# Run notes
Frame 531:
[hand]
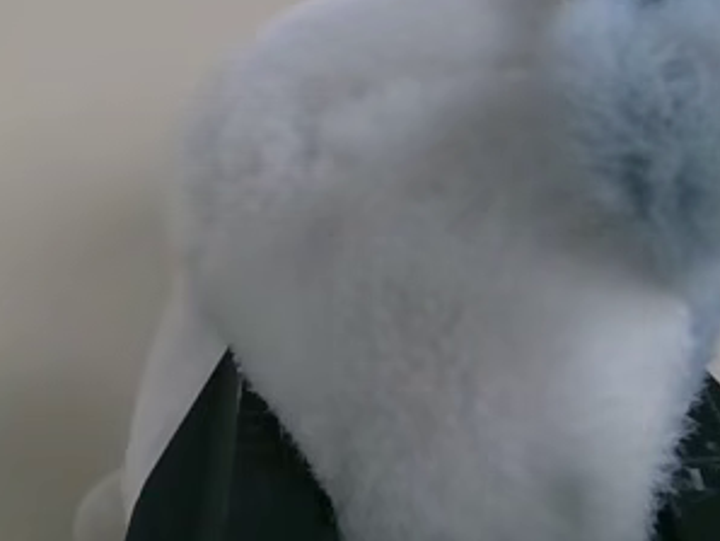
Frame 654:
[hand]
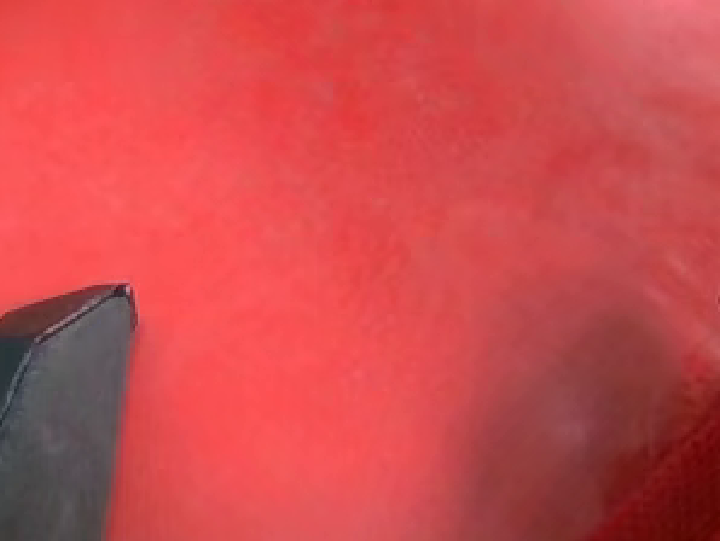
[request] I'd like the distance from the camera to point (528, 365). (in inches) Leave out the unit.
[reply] 4.7
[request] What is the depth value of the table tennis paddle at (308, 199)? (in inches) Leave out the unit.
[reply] 4.9
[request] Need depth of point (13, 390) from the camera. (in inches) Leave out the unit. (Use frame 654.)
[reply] 2.9
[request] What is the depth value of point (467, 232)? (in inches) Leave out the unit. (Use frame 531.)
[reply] 2.5
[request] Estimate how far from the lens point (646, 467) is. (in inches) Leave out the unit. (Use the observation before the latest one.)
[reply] 2.4
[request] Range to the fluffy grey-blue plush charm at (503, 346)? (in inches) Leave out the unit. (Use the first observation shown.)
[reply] 2.4
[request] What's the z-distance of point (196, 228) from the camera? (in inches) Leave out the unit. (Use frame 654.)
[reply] 4.7
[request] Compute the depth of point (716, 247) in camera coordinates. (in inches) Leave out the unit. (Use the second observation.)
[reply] 5.3
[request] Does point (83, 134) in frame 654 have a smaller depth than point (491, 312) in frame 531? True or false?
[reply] false
